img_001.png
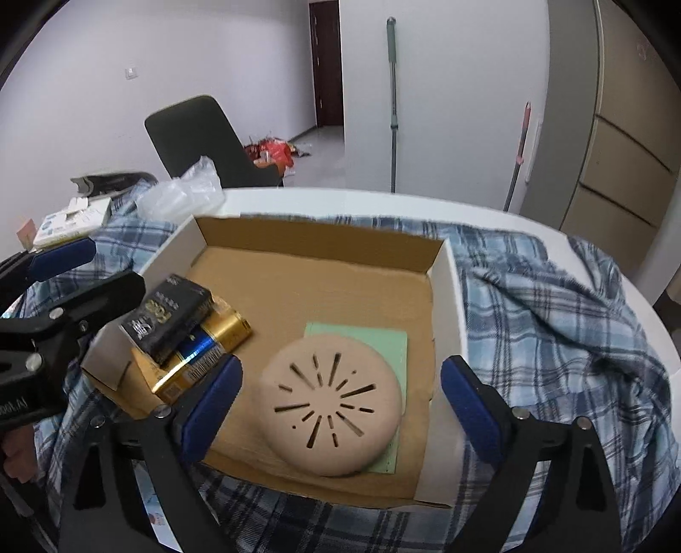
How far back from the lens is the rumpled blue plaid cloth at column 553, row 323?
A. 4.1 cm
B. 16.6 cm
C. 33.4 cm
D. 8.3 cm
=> B
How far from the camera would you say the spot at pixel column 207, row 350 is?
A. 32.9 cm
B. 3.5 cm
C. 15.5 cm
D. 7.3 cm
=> C
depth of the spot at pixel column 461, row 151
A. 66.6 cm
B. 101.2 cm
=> B
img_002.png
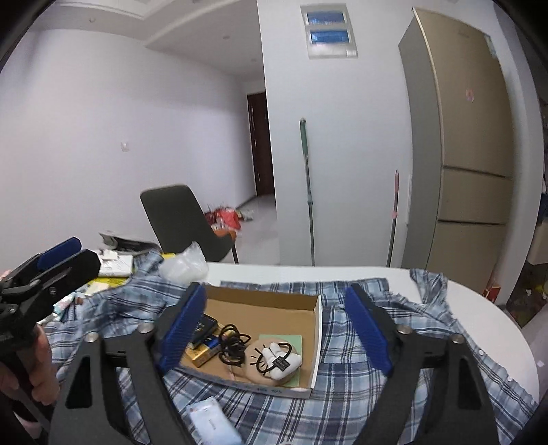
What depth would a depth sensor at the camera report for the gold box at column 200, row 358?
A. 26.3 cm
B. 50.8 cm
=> A
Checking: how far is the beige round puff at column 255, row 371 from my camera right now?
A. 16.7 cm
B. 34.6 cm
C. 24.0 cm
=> C
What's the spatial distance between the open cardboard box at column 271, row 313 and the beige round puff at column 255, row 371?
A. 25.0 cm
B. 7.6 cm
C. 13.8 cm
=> C
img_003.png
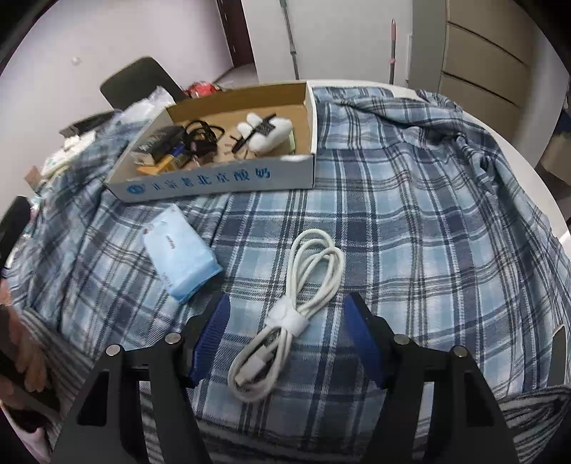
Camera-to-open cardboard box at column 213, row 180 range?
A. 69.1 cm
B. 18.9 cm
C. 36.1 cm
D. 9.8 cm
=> B
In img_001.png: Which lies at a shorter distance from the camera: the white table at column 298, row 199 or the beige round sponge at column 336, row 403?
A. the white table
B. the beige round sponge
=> B
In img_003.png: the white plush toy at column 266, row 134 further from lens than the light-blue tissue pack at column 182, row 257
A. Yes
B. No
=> A
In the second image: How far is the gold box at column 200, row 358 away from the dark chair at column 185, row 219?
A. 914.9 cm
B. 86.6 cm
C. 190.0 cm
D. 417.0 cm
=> B
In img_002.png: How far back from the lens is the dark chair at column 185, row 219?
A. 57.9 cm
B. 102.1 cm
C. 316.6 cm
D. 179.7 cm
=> B
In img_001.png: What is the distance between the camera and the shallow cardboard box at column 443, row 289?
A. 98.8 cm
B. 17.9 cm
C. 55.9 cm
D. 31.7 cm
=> B
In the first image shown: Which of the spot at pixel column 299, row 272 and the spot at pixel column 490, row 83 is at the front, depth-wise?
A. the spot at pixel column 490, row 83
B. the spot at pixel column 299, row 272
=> B
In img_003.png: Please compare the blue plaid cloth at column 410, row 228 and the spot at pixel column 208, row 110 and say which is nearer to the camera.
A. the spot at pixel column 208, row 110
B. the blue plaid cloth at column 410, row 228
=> B
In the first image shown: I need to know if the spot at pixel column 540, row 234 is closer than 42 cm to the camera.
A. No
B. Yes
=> B
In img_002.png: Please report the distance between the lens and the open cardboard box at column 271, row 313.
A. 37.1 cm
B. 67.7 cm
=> A
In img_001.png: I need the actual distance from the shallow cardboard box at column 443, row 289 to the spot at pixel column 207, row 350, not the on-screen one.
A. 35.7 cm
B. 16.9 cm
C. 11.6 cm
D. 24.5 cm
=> B
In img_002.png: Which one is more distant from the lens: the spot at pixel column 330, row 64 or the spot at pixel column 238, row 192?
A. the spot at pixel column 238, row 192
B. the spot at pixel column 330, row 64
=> A
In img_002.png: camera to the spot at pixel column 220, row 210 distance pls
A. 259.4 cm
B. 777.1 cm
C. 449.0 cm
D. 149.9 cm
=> A
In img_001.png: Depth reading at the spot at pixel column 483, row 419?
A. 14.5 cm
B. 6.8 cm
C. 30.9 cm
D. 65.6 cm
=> B
